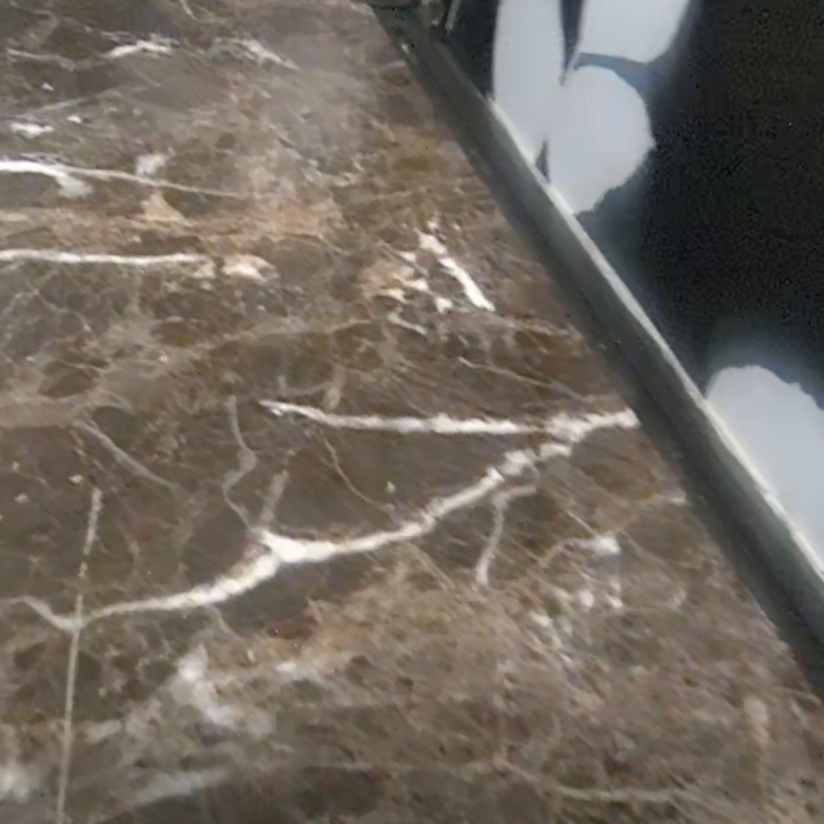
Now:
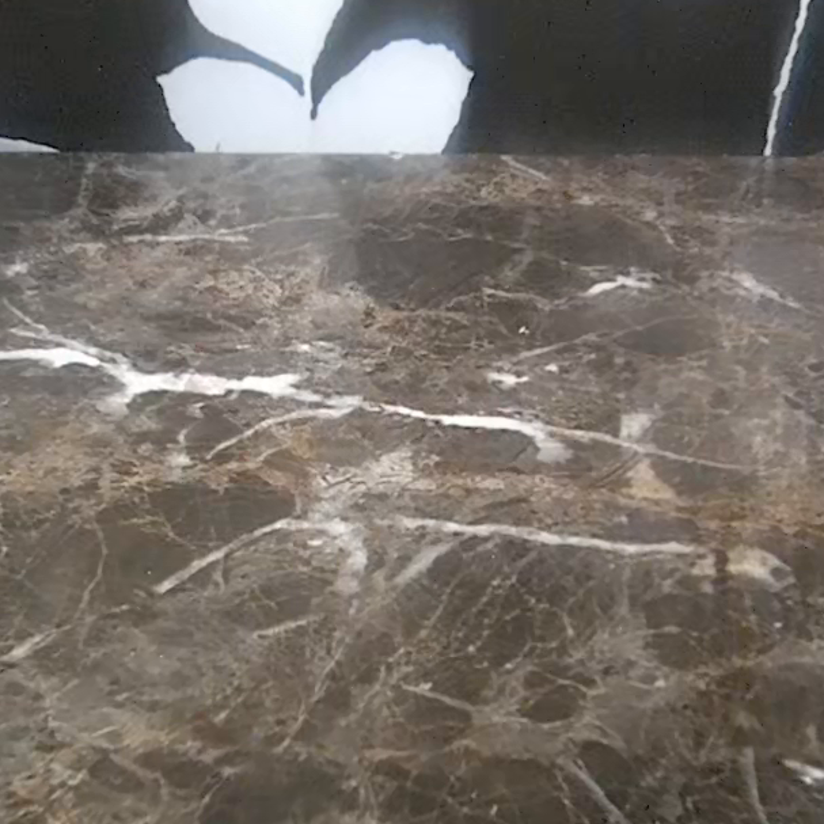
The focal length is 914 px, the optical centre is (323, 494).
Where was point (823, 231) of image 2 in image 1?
[321, 7]
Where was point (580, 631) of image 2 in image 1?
[95, 327]
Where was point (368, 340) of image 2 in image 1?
out of view
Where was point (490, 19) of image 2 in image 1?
out of view
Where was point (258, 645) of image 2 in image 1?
out of view
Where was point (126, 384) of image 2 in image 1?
out of view
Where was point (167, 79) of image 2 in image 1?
out of view
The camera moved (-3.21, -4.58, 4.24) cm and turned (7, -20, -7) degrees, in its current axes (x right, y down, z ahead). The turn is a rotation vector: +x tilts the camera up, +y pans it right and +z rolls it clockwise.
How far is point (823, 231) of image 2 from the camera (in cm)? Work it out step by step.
In image 1: (321, 7)
Lens distortion: small, but non-square pixels can throw off triangulation
Estimated depth ≈ 35.6 cm
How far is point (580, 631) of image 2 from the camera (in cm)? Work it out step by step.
In image 1: (95, 327)
Lens distortion: small, but non-square pixels can throw off triangulation
Estimated depth ≈ 23.0 cm
